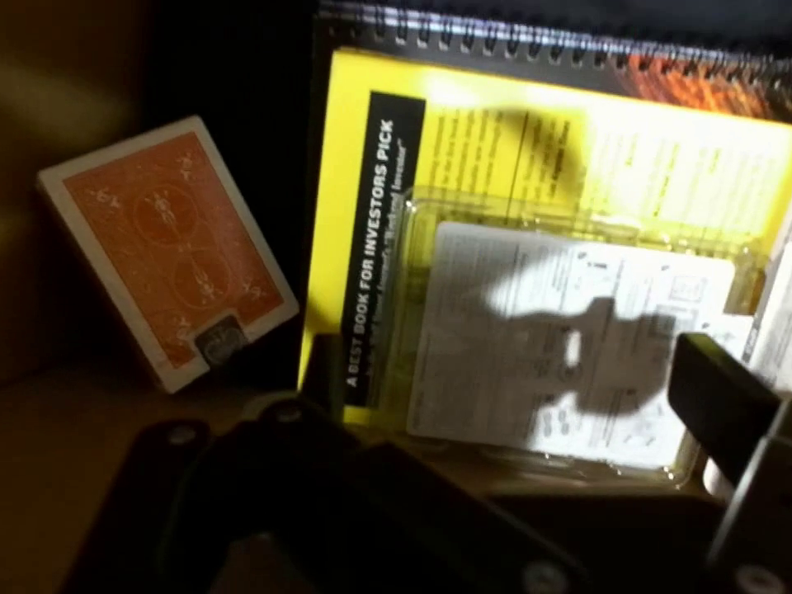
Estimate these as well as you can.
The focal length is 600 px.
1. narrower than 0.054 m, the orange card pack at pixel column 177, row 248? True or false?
False.
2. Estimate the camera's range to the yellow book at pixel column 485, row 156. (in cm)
Around 22.6 cm.
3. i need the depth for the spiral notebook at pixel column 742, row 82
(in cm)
Around 22.8 cm.
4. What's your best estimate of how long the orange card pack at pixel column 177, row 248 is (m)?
Around 0.097 m.
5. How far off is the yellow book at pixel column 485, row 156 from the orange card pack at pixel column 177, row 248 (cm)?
Around 13.1 cm.
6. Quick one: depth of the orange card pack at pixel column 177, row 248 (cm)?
Around 25.1 cm.
